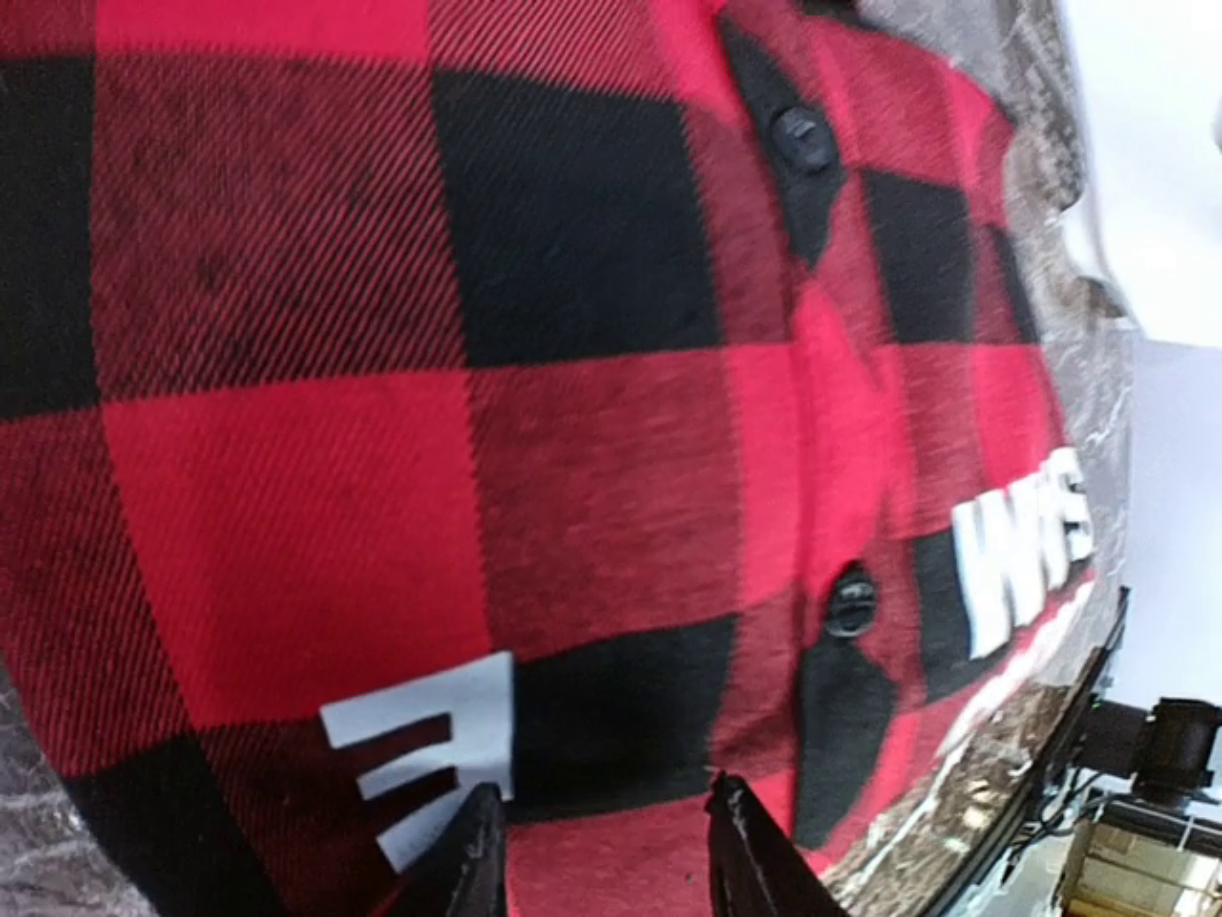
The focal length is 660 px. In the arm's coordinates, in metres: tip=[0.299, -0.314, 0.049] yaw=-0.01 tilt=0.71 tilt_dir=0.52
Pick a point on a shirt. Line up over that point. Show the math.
Shirt: at (527, 396)
Where the gripper would land: (608, 807)
Gap right in the picture ≈ -0.014 m
Gap up in the picture ≈ 0.063 m
Picture right, in the arm's axes = (cos(yaw), sin(yaw)) = (cos(-0.01), sin(-0.01)) = (1.000, -0.010)
Picture up, in the arm's axes = (-sin(yaw), cos(yaw)) = (0.010, 1.000)
Move = gap right × picture right + gap up × picture up = -0.014 × (1.000, -0.010) + 0.063 × (0.010, 1.000) = (-0.013, 0.063) m
New position = tip + move = (0.299, -0.314) + (-0.013, 0.063) = (0.286, -0.251) m
Distance to move = √((-0.013)² + 0.063²) = 0.064 m
Lined up to begin with (within 0.02 m)? 0.064 ≥ 0.02, so no
